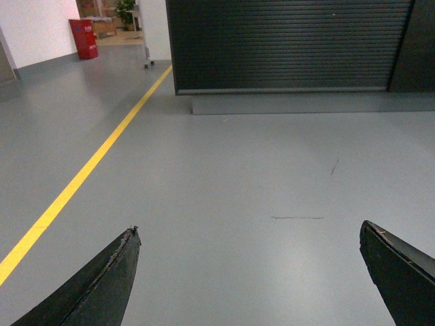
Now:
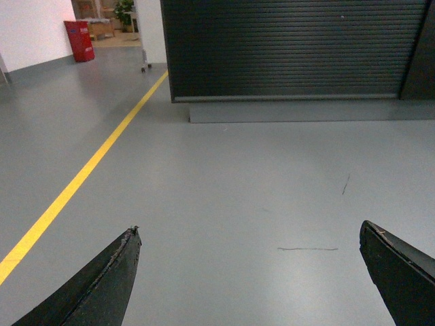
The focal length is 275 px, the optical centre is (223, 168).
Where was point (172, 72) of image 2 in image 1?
[176, 66]
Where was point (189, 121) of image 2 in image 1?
[191, 113]
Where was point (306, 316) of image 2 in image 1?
[296, 270]
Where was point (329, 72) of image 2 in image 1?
[323, 66]
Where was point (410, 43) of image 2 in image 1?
[397, 38]
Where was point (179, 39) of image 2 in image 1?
[183, 35]
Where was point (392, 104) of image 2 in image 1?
[381, 96]
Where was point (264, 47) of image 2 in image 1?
[262, 43]
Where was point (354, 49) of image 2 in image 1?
[345, 44]
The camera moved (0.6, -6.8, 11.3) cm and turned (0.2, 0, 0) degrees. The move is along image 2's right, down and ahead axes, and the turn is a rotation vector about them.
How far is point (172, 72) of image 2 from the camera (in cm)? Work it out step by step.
In image 1: (176, 66)
Lens distortion: small
Without the rotation = (176, 66) rotated by (-0.2, 0, 0) degrees = (176, 67)
Disparity in y = 67 - 72 = -5 px, too small to triangulate
Depth ≈ 151.5 cm
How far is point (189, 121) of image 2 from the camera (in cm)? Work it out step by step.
In image 1: (191, 113)
Lens distortion: small
Without the rotation = (191, 113) rotated by (-0.2, 0, 0) degrees = (191, 114)
Disparity in y = 114 - 121 = -7 px, too small to triangulate
Depth ≈ 176.1 cm
